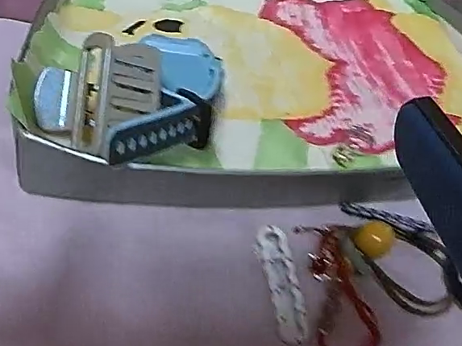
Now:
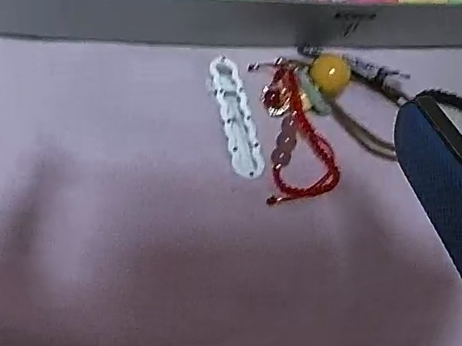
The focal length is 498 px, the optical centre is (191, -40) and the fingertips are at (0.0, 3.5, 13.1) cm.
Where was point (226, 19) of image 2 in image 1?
[274, 189]
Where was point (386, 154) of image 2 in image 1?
[424, 311]
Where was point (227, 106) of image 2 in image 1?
[275, 274]
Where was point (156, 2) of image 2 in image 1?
[208, 177]
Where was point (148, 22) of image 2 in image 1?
[198, 193]
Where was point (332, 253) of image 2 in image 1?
out of view
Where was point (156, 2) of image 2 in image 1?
[207, 177]
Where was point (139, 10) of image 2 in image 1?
[190, 182]
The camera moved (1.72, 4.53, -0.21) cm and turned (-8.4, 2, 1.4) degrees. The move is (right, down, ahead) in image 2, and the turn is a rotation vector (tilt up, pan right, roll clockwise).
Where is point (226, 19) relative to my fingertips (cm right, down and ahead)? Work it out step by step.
Match in image 1: (274, 189)
Lens distortion: too large to triangulate
Estimated depth ~ 22.5 cm
Right of the camera = (x - centre x) * depth / focal length = (226 - 191) * 22.5 / 498 = 1.6 cm
Down from the camera = (y - centre y) * depth / focal length = (19 - (-40)) * 22.5 / 498 = 2.7 cm
From the fingertips = (right, down, depth) - fingertips = (1.6, 2.7, 22.5) - (0.0, 3.5, 13.1) = (1.6, -0.8, 9.4) cm
Between the fingers? no
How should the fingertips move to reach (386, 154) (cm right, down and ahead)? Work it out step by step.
Match in image 1: (424, 311)
Lens distortion: too large to triangulate
Estimated depth ~ 18.9 cm
Right of the camera ~ 8.3 cm
Down from the camera ~ 8.3 cm
From the fingertips = (right, down, depth) - fingertips = (8.3, 8.3, 18.9) - (0.0, 3.5, 13.1) = (8.3, 4.8, 5.8) cm
Between the fingers? no
